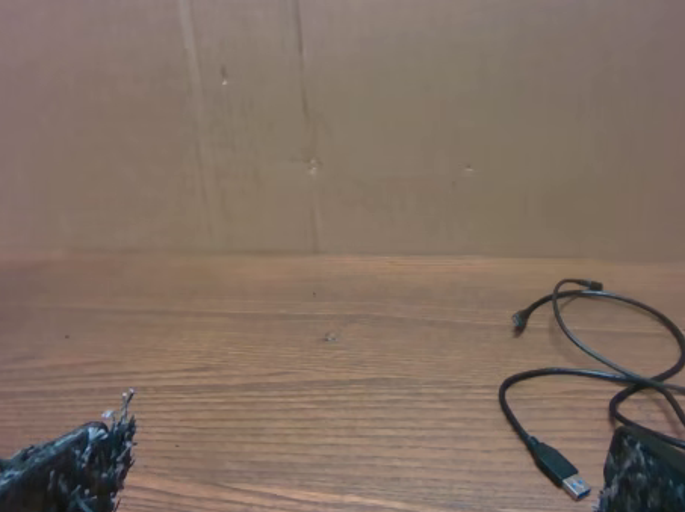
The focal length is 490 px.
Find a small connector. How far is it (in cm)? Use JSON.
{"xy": [552, 462], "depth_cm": 31.5}
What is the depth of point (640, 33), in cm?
50.1
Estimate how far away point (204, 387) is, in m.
0.41
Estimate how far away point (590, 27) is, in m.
0.51
